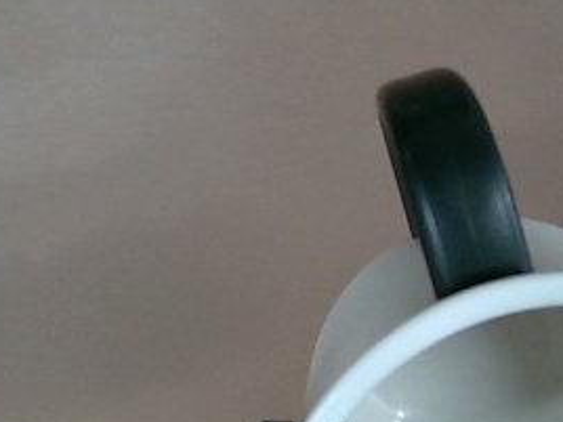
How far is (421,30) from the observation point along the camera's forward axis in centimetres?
43.8

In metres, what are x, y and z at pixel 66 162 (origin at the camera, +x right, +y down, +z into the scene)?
(-0.123, -0.028, 0.478)

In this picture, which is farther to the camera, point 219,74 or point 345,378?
point 219,74

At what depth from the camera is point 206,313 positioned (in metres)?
0.492

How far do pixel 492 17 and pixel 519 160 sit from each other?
0.266 ft

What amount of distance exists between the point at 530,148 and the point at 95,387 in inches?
11.71

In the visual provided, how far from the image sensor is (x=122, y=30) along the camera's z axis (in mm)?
456

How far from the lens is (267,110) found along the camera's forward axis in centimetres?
45.8

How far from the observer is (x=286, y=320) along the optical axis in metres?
0.487

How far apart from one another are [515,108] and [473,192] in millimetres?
338

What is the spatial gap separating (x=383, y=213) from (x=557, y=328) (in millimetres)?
277

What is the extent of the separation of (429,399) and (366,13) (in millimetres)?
285

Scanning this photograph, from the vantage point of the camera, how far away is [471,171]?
125 millimetres

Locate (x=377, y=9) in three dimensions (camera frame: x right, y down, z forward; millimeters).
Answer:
(52, -110, 438)

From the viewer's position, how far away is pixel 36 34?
0.462 m

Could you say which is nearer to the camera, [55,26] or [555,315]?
[555,315]

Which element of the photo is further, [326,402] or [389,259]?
[389,259]

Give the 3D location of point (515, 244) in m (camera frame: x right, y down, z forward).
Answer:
(0.037, 0.005, 0.125)

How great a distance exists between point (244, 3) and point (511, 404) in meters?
0.306

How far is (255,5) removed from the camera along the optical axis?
44.5cm

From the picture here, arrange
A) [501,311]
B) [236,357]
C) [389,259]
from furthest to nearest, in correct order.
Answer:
[236,357] > [389,259] > [501,311]

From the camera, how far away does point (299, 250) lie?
1.563 feet

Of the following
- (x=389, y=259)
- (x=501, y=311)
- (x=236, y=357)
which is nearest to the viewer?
(x=501, y=311)
